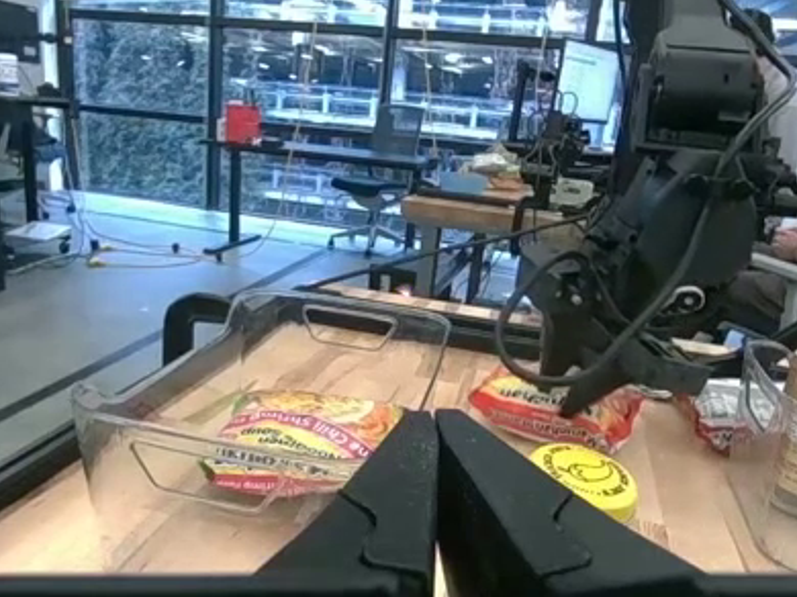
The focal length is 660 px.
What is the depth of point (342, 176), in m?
4.593
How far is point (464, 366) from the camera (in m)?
0.726
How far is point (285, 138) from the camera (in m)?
4.822
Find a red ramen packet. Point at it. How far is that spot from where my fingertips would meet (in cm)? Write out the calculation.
Where the fingertips would meet: at (442, 443), depth: about 11.0 cm
Red ramen packet: at (509, 401), depth: about 55.1 cm
Ahead = object depth - fingertip depth = 55.1 - 11.0 = 44.1 cm
Right of the fingertips: about 9.7 cm
Down from the fingertips: about 4.3 cm
Straight-line distance = sqrt(ahead^2 + right^2 + down^2) = sqrt(44.1^2 + 9.7^2 + 4.3^2) = 45.4 cm
